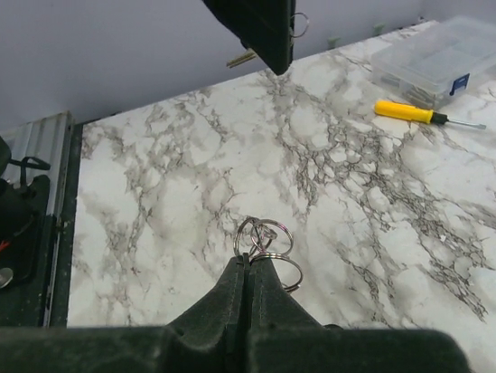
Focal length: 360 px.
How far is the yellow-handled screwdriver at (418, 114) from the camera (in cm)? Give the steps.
Real size ~ 14.6 cm
Edge pixels: (375, 106), (485, 127)
Apparent size = sqrt((485 - 375)**2 + (127 - 106)**2) = 112 px
Distance = focal length * real size / apparent size = 360 * 14.6 / 112 = 46.9 cm
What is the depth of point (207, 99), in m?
0.624
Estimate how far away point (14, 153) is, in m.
0.601
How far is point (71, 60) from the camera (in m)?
0.611
